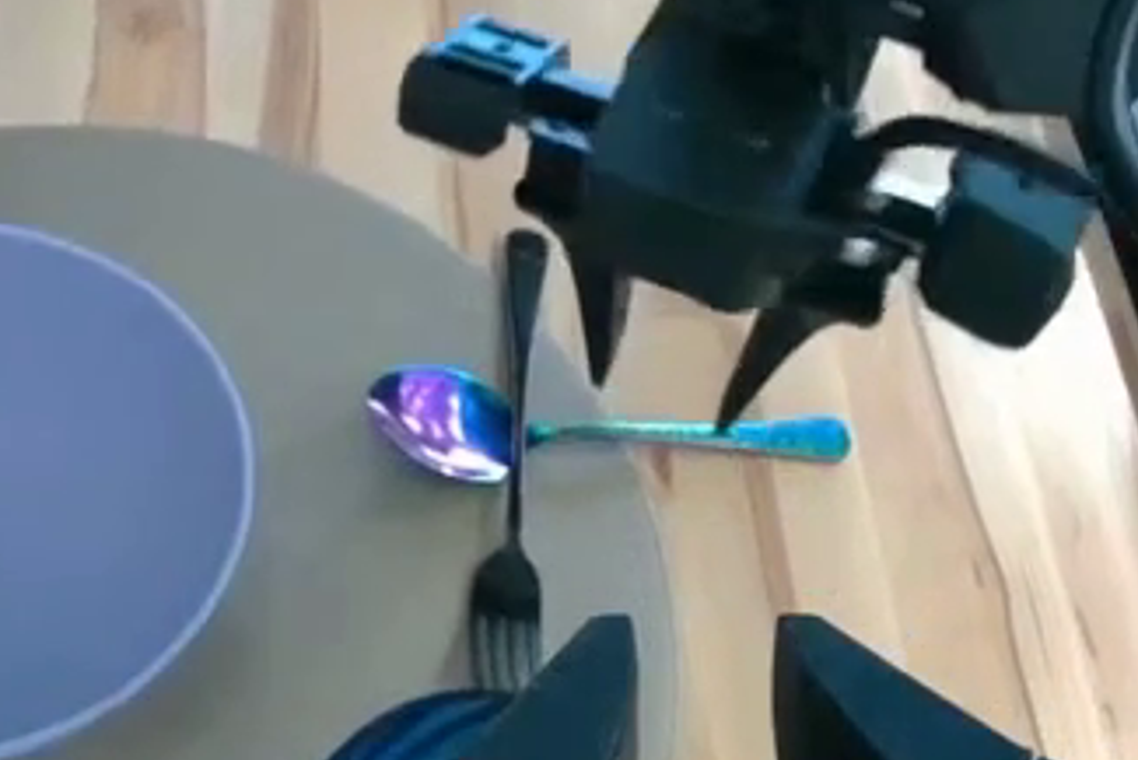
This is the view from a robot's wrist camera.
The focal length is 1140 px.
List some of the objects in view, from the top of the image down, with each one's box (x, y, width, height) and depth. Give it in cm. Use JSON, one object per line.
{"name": "black fork", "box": [469, 228, 81, 465], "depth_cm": 39.3}
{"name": "iridescent spoon", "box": [368, 364, 483, 119], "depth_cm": 39.5}

